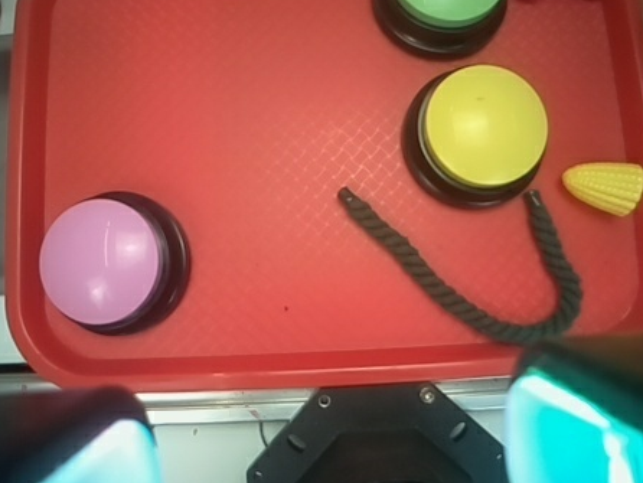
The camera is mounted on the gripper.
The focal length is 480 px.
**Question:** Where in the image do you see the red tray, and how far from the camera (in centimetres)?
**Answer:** (219,65), 31.0 centimeters

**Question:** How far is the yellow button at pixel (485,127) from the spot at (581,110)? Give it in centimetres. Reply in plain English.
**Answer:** The Euclidean distance from the yellow button at pixel (485,127) to the spot at (581,110) measures 8.9 centimeters.

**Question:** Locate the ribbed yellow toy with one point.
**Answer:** (606,188)

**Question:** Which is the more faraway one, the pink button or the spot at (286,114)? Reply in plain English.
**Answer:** Measured from the camera, the farther of the pink button and the spot at (286,114) is the spot at (286,114).

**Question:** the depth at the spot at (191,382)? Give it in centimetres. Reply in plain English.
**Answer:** In this image, the depth of the spot at (191,382) is roughly 28.2 centimeters.

